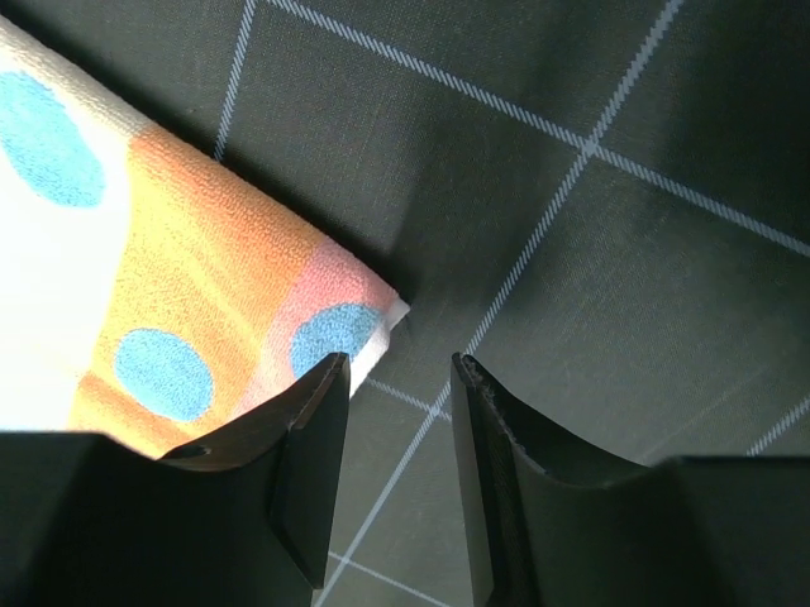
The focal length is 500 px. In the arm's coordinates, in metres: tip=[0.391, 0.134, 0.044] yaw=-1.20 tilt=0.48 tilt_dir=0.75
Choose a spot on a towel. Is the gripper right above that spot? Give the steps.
Towel: pixel (170, 297)
Spot straight below the gripper: (414, 320)
Gap right in the picture ≈ -0.090 m
Gap up in the picture ≈ 0.004 m
Picture right, in the arm's axes = (cos(yaw), sin(yaw)) = (cos(-1.20), sin(-1.20)) = (0.362, -0.932)
Picture up, in the arm's axes = (-sin(yaw), cos(yaw)) = (0.932, 0.362)
Move = gap right * picture right + gap up * picture up = -0.090 * (0.362, -0.932) + 0.004 * (0.932, 0.362) = (-0.029, 0.085) m
Target = tip + move = (0.391, 0.134) + (-0.029, 0.085) = (0.362, 0.219) m
Length of the move = sqrt((-0.029)^2 + 0.085^2) = 0.090 m
Lined up (within 0.02 m)? 0.090 >= 0.02, so no
